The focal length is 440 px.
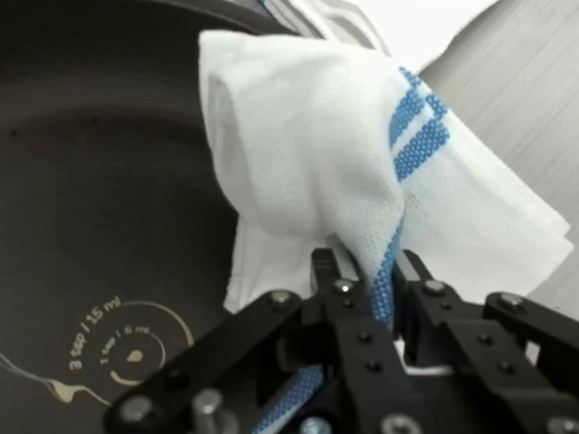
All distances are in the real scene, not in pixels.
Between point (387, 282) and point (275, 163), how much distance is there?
53 millimetres

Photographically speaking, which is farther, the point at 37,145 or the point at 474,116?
the point at 474,116

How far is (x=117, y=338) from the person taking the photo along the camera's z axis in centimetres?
20.8

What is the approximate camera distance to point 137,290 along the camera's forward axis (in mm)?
207

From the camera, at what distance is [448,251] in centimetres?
15.5

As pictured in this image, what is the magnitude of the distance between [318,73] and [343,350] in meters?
0.08

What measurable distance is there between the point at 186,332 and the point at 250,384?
0.12 metres

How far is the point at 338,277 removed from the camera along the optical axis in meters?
0.14

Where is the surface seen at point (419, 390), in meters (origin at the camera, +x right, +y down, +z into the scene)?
(0.027, 0.036, 0.091)

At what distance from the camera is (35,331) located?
199 millimetres

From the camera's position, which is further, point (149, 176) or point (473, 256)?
point (149, 176)

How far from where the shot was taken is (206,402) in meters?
0.09

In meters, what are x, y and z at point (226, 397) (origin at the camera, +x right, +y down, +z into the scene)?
(-0.013, 0.037, 0.090)

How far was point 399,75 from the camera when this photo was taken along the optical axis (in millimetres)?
137

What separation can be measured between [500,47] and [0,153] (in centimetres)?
24.2

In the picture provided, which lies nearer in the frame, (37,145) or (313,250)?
(313,250)

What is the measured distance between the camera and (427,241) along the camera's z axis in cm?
15.3

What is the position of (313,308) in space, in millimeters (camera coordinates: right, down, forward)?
(7, 26, 125)

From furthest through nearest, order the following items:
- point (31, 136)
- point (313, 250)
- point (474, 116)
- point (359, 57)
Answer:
point (474, 116), point (31, 136), point (313, 250), point (359, 57)

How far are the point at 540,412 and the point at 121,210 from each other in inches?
6.92

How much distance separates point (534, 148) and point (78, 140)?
231 millimetres

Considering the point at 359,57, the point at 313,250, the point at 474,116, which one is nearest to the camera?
the point at 359,57

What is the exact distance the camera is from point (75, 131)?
0.619 ft
